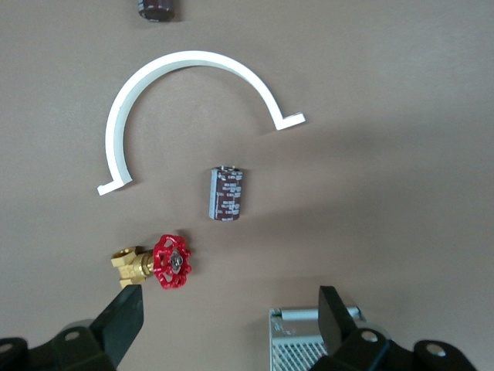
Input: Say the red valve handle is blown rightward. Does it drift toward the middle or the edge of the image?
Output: the middle
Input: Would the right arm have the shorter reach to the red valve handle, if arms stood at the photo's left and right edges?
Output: no
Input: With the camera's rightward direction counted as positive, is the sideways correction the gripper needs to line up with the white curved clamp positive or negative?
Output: negative
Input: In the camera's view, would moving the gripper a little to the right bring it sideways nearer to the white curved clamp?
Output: no
